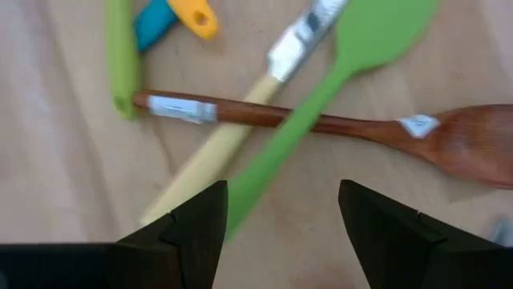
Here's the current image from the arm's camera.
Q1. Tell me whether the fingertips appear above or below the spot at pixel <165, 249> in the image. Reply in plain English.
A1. In the image, the fingertips are above the spot at pixel <165, 249>.

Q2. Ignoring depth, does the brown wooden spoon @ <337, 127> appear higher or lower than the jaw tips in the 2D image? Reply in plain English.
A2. The brown wooden spoon @ <337, 127> is higher in the 2D image.

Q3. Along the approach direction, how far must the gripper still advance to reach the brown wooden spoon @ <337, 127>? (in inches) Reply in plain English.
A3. Counting only the direction the gripper points, the brown wooden spoon @ <337, 127> is ahead of the jaw tips by 1.3 inches.

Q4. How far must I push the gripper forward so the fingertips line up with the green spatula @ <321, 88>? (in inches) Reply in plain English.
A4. In the gripper's forward direction, the gap from the tips to the green spatula @ <321, 88> measures 1.5 inches.

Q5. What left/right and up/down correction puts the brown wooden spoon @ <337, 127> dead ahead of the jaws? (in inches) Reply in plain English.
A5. To point right at the brown wooden spoon @ <337, 127>, I need to shift 1.2 inches to the right and 0.7 inches up.

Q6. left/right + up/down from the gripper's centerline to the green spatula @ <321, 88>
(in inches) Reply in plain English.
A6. The alignment correction needed for the green spatula @ <321, 88> in the gripper's own frame is 0.9 inches to the right and 1.4 inches up.

